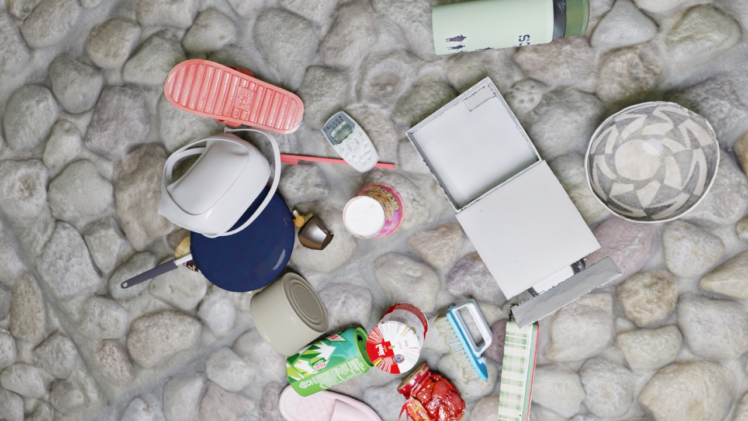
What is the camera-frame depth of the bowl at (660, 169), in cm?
80.5
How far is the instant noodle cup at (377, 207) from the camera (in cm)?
89.8
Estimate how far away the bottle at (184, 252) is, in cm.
100.3
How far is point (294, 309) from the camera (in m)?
0.906
